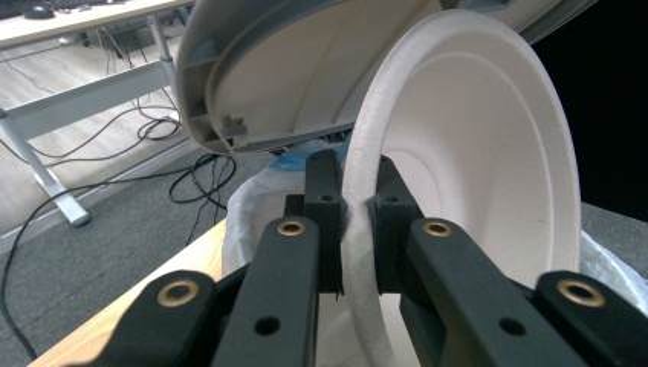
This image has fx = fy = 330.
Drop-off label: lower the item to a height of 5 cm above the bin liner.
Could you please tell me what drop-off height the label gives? 5 cm
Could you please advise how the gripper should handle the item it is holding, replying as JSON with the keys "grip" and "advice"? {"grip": "gentle", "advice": "Hold it lightly by the rim so that it does not bend or crush, and release it only once it is clear of any edges."}
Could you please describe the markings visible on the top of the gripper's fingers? The fingers have round holes, some of which are lined with metallic rings.
What's the distance to pixel x=382, y=227 from the camera position? Answer in a sentence. The distance from the camera to pixel x=382, y=227 is 3.3 inches.
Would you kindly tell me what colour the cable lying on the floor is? The cable on the floor is black.
What's the camera depth reading for the white paper plate at x=476, y=153? Answer in a sentence. The distance from the camera to the white paper plate at x=476, y=153 comes out to 7.5 inches.
From the camera's point of view, which is nearer: pixel x=277, y=124 or pixel x=462, y=107? Answer in a sentence. Measured from the camera, the closer of pixel x=277, y=124 and pixel x=462, y=107 is pixel x=462, y=107.
Need depth of pixel x=28, y=155 from the camera. Answer in a sentence. The distance from the camera to pixel x=28, y=155 comes out to 57.9 inches.
